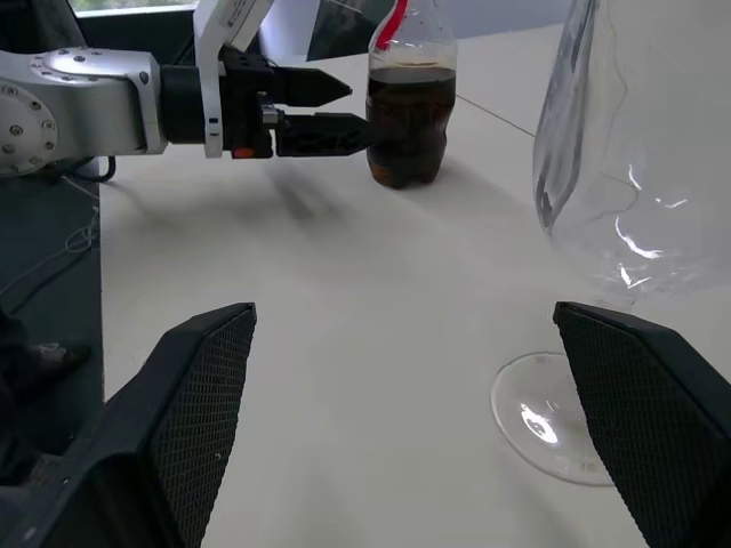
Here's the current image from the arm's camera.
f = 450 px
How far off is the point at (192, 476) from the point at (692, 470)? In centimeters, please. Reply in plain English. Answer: The segment joining the point at (692, 470) and the point at (192, 476) has a length of 7.1 centimeters.
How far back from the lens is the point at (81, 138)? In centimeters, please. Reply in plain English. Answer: The z-distance from the camera to the point at (81, 138) is 26.7 centimeters.
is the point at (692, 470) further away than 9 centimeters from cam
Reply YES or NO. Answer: NO
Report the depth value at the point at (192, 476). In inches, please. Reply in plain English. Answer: Along the camera's viewing axis, the point at (192, 476) is 2.6 inches out.
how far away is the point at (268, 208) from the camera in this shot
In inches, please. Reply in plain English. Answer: The estimated depth of the point at (268, 208) from the camera is 13.8 inches.
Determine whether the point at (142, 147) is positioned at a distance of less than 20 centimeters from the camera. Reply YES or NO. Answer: NO
